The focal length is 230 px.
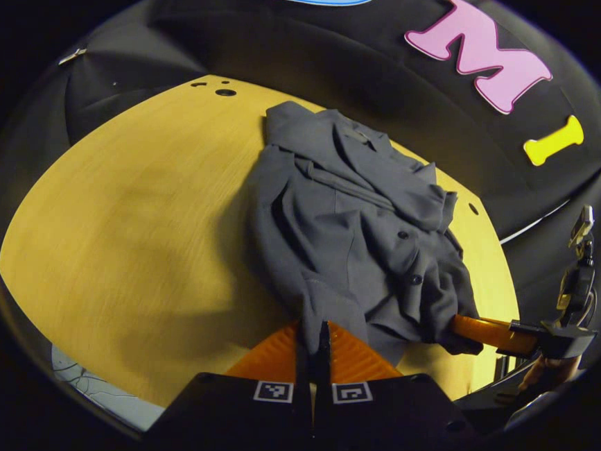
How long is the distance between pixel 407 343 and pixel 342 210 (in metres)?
0.195

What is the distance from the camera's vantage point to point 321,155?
12.53 inches

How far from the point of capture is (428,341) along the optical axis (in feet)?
0.568

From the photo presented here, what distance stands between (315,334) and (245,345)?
74mm

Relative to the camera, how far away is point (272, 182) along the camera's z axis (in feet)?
0.813

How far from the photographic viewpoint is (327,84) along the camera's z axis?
451mm

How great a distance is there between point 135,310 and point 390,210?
0.345 meters

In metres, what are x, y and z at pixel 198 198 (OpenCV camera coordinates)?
(-0.114, -0.034, 0.228)

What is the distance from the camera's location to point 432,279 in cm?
20.9

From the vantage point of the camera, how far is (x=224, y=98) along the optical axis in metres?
0.400

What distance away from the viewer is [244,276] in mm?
193

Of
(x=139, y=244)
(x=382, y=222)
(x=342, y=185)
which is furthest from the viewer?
(x=342, y=185)

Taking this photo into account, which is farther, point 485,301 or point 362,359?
point 485,301

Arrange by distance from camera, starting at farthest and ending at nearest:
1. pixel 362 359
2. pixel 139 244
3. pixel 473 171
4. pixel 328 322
pixel 473 171 > pixel 139 244 > pixel 328 322 > pixel 362 359

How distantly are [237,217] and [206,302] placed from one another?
0.105 m

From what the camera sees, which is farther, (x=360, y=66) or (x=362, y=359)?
(x=360, y=66)

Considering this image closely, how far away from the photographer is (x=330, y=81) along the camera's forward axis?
1.441 ft

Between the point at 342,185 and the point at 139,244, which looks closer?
the point at 139,244

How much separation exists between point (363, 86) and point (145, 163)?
495 millimetres

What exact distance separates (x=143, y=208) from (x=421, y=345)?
1.156 ft

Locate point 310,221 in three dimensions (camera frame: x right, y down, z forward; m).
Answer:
(0.011, -0.004, 0.226)

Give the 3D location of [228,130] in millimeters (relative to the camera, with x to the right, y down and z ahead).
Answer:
(-121, -178, 323)

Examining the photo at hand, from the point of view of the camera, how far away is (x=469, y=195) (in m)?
0.559
